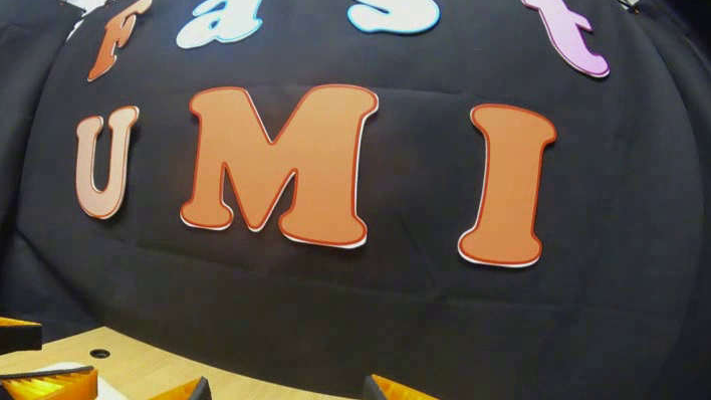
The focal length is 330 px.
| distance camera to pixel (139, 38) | 64.4 cm |
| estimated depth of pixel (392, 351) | 52.7 cm |
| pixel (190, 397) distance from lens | 9.9 cm |
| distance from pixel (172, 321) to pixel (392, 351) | 47.7 cm |
